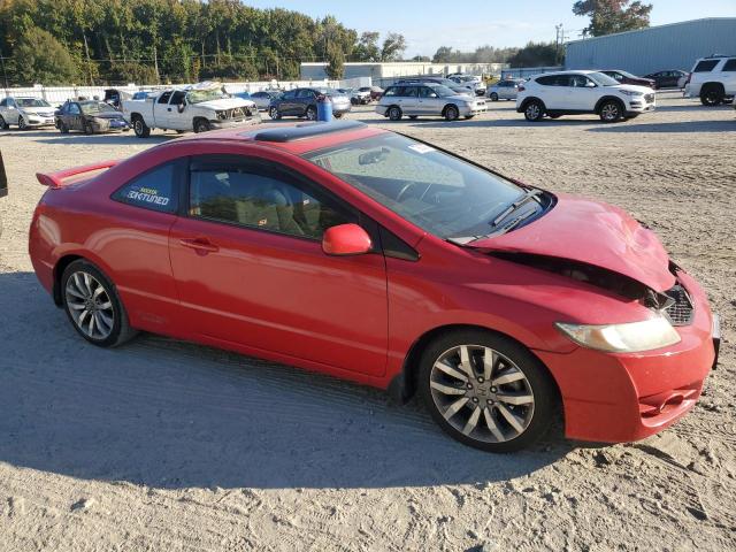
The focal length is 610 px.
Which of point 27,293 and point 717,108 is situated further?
point 717,108

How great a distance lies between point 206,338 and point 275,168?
1.20 metres

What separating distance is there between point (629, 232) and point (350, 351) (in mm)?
1794

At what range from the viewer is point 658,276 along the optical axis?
310 cm

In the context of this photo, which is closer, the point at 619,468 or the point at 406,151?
the point at 619,468

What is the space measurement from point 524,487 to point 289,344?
1502 mm

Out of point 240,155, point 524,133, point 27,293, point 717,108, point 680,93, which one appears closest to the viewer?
point 240,155

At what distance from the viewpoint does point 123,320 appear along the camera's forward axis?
4.37 metres

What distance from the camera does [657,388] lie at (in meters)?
2.81

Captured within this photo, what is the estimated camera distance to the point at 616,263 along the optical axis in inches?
119

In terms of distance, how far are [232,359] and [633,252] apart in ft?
8.74

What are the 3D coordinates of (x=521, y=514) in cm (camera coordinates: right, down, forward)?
(68, 106, 272)

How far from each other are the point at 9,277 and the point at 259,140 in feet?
12.6

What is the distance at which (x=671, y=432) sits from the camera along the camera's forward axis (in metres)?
3.27

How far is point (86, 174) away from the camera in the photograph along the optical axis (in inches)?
201

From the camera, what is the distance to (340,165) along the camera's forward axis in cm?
361

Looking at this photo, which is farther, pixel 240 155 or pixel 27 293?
pixel 27 293

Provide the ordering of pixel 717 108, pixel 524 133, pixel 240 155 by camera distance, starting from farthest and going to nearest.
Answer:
pixel 717 108
pixel 524 133
pixel 240 155

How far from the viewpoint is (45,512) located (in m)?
2.85

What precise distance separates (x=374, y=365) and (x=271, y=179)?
4.06 ft

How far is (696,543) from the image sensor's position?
2.51 meters

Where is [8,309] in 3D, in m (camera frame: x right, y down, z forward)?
(-3.11, 0.29, 5.32)

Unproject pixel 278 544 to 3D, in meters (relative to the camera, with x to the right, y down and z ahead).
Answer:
(-0.38, 1.14, 2.61)
